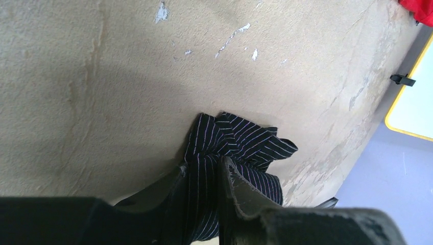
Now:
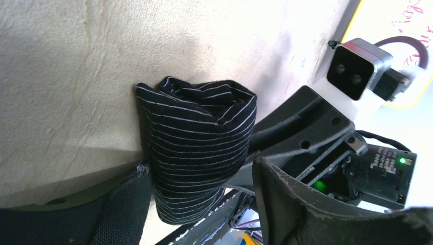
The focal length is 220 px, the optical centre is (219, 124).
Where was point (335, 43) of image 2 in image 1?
[399, 79]
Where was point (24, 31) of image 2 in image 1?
[13, 114]
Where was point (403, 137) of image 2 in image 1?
out of view
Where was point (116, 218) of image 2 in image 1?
on the gripper
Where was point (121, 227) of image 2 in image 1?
on the gripper
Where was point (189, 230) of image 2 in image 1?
out of view
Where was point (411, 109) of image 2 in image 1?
out of view
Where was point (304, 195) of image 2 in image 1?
on the gripper
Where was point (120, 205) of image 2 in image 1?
on the gripper
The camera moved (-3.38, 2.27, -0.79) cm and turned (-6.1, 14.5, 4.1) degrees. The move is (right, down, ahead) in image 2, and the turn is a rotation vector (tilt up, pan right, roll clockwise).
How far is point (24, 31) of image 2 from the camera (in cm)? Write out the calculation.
In image 1: (13, 114)
Lens distortion: small
Corrected for the turn = (13, 114) rotated by (6.1, -14.5, -4.1) degrees = (-132, 105)
Parallax in x = -132 - 24 = -156 px
Pixels from centre = -132 - 219 = -351 px
Depth = (focal length · move right - pixels from centre · move ahead) / parallax = (220 · (-3.38) - (-351) · (-0.79)) / (-156) = (-743.6 - 277.29) / (-156) = -1020.89 / (-156) = 6.5 cm
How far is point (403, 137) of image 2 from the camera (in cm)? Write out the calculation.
In image 1: out of view, so can't triangulate
Estimated depth ≈ 62.2 cm
